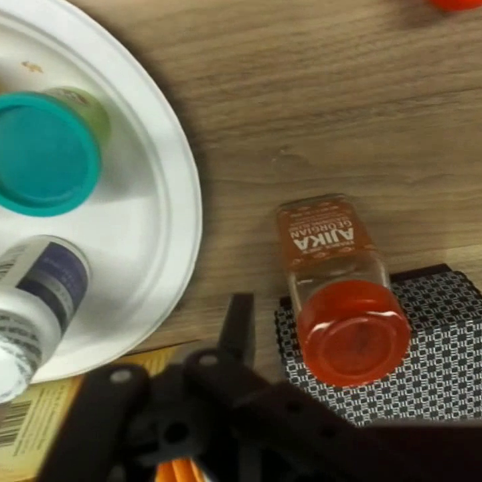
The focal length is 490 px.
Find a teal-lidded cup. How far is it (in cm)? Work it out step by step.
Pixel: (34, 154)
Endpoints: (25, 215), (38, 93)
Apparent size = sqrt((38 - 25)^2 + (215 - 93)^2) = 123 px
Real size ≈ 5.1 cm
Depth = focal length * real size / apparent size = 490 * 5.1 / 123 = 20.3 cm
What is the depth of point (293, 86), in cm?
24.9
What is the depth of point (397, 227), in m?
0.29
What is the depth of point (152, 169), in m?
0.25
